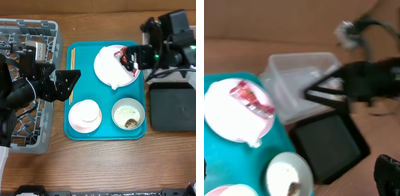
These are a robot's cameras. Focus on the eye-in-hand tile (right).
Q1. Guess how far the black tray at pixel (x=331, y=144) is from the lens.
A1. About 59.3 cm

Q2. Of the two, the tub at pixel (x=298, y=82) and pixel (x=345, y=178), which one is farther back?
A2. The tub at pixel (x=298, y=82)

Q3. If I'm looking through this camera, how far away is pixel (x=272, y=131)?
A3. About 49.4 cm

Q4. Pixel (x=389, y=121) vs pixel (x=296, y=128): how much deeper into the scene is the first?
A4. About 35.2 cm

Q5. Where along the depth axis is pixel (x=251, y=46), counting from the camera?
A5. About 63.5 cm

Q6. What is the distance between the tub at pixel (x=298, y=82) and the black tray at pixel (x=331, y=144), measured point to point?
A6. About 24.8 cm

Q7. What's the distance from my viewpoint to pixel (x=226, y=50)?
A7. About 55.6 cm

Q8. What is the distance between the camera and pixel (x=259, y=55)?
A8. About 62.8 cm

